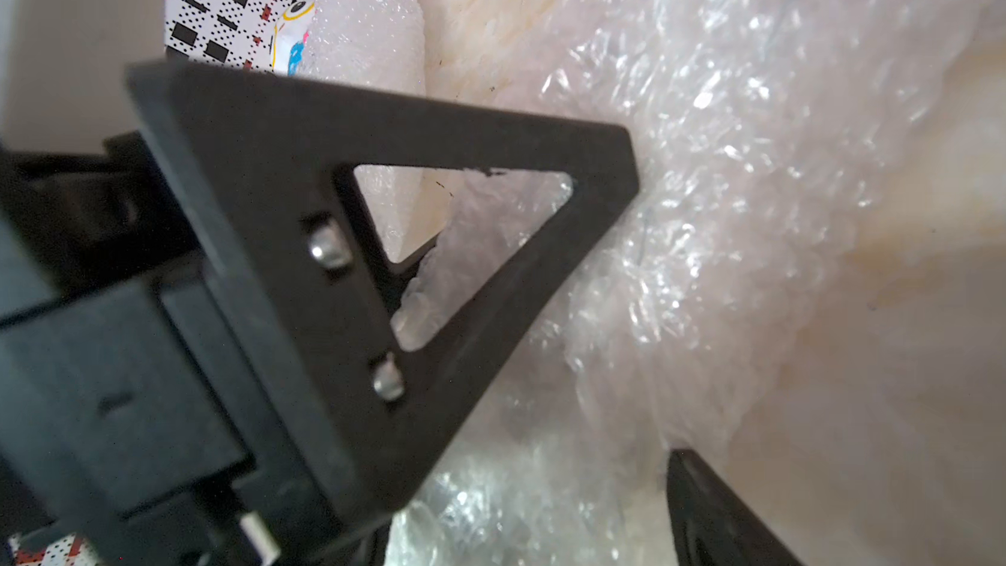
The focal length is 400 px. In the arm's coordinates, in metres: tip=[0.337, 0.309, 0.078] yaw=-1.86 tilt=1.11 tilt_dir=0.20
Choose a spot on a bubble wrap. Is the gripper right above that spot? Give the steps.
Bubble wrap: at (763, 32)
Going straight down, the gripper lands at: (527, 488)
Gap right in the picture ≈ 0.071 m
Gap up in the picture ≈ 0.082 m
Picture right, in the arm's axes = (cos(yaw), sin(yaw)) = (cos(-1.86), sin(-1.86)) = (-0.285, -0.958)
Picture up, in the arm's axes = (-sin(yaw), cos(yaw)) = (0.958, -0.285)
Move = gap right × picture right + gap up × picture up = 0.071 × (-0.285, -0.958) + 0.082 × (0.958, -0.285) = (0.058, -0.091) m
Goal = tip + move = (0.337, 0.309) + (0.058, -0.091) = (0.395, 0.218) m
Length of the move = √(0.058² + (-0.091)²) = 0.108 m
Lined up (within 0.02 m)? 0.108 ≥ 0.02, so no
